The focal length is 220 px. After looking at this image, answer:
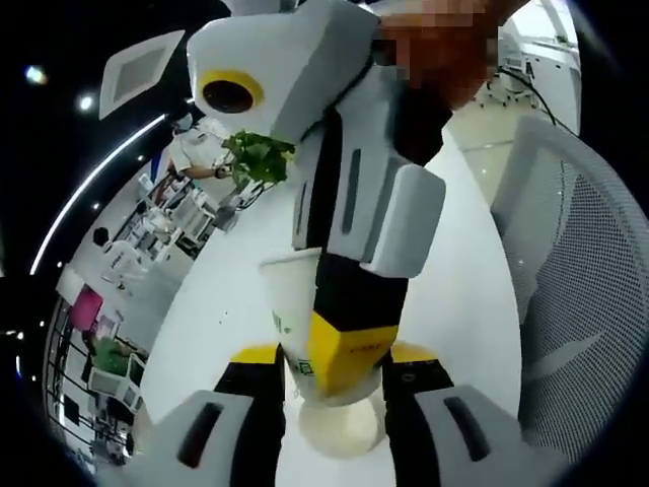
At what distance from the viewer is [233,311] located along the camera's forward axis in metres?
0.479

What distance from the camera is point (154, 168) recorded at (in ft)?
12.424

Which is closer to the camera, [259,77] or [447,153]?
[259,77]

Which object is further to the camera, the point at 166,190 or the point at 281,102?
the point at 166,190

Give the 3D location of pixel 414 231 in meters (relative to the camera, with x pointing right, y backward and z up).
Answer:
(0.023, -0.056, 0.003)

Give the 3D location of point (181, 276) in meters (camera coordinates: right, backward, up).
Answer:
(-1.802, -2.121, -0.407)

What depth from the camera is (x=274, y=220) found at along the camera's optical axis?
0.684 m

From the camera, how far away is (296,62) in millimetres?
51

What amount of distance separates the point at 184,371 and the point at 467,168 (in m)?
0.886

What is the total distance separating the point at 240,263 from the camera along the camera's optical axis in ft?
2.046

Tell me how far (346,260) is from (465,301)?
0.808 ft

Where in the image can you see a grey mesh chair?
(577, 304)

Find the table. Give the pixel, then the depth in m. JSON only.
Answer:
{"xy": [222, 294], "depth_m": 0.564}

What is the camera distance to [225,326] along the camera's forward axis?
0.460 m

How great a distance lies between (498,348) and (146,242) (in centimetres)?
509.9

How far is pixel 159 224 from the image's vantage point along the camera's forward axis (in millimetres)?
2852

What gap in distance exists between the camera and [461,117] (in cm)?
216.4

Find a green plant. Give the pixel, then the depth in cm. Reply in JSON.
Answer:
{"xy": [259, 157], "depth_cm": 65.0}

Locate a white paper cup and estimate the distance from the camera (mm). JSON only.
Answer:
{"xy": [286, 304], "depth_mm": 90}

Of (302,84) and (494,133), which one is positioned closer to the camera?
(302,84)

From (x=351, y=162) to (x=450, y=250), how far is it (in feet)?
0.938
